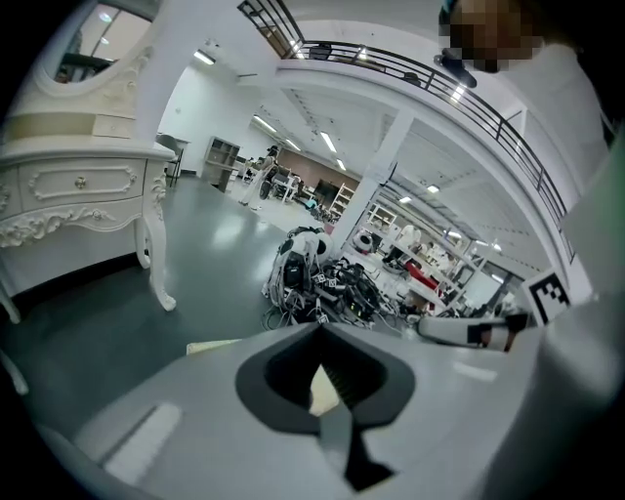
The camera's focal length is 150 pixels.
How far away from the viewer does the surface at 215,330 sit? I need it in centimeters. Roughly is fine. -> Roughly 63 cm from the viewpoint.
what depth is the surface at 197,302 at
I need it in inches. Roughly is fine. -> It's 28 in away.
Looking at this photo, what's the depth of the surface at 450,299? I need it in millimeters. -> Somewhere near 2172 mm.
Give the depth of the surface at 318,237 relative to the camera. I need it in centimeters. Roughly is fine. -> About 163 cm.
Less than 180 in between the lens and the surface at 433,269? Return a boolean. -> True
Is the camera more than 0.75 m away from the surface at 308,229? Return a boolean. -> True
